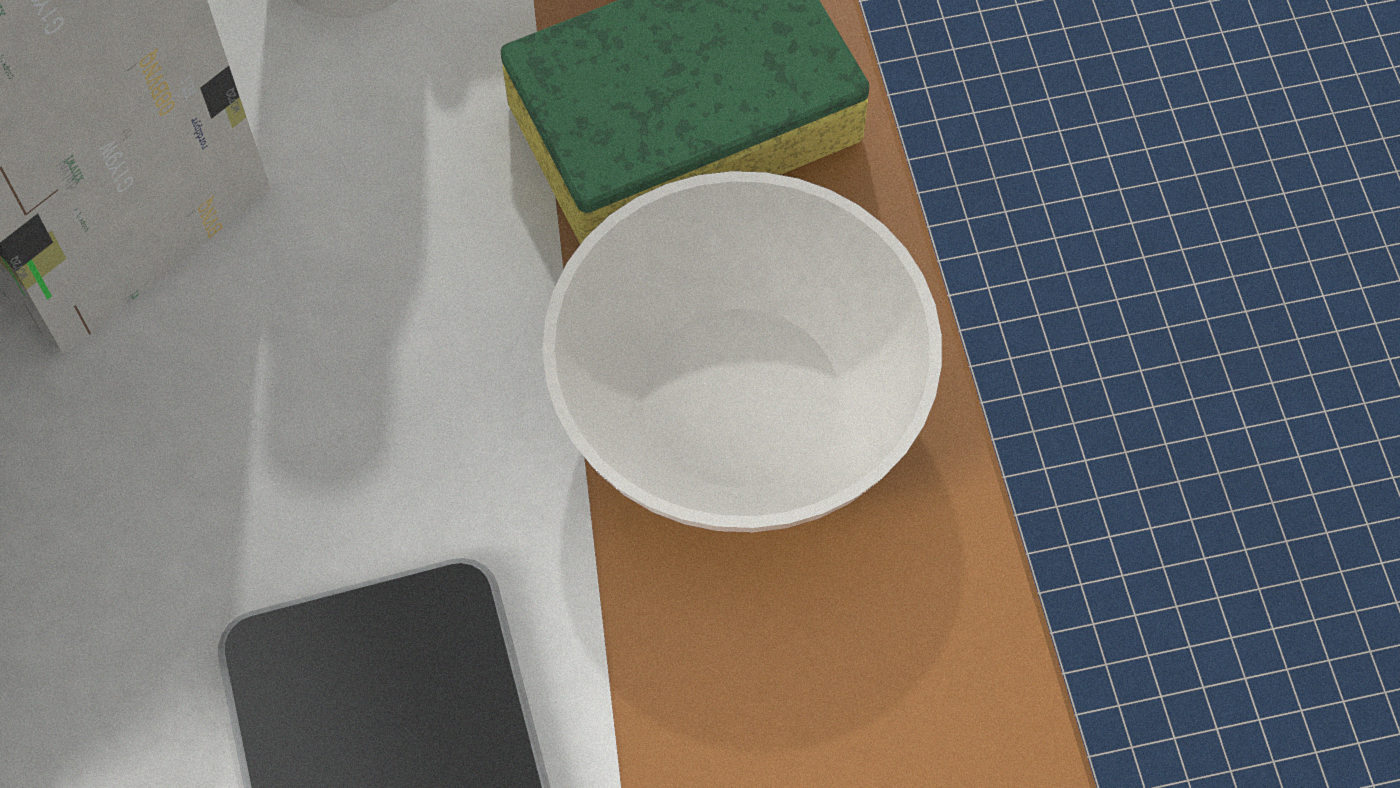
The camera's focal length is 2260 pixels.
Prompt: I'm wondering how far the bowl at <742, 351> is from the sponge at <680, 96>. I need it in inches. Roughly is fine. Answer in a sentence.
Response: The sponge at <680, 96> and the bowl at <742, 351> sit about 3 inches from each other.

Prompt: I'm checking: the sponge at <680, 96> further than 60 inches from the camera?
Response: No

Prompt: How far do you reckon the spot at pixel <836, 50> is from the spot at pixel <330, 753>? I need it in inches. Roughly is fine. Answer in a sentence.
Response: The direct distance between the spot at pixel <836, 50> and the spot at pixel <330, 753> works out to 9 inches.

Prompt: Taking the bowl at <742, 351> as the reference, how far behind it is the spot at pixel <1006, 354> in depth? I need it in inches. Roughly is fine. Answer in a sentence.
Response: Seen from the camera, the spot at pixel <1006, 354> lies further off than the bowl at <742, 351> by about 33 inches.

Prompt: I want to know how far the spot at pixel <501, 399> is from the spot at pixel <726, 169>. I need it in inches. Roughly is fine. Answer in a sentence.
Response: The Euclidean distance from the spot at pixel <501, 399> to the spot at pixel <726, 169> measures 3 inches.

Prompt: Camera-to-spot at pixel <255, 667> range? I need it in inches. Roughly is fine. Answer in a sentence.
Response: The range from the camera to the spot at pixel <255, 667> is 22 inches.

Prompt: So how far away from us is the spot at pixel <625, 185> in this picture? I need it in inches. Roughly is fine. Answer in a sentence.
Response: The depth at the spot at pixel <625, 185> is 23 inches.

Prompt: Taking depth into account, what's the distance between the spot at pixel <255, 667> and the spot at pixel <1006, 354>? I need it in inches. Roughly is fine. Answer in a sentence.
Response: The spot at pixel <255, 667> and the spot at pixel <1006, 354> sit about 37 inches from each other.

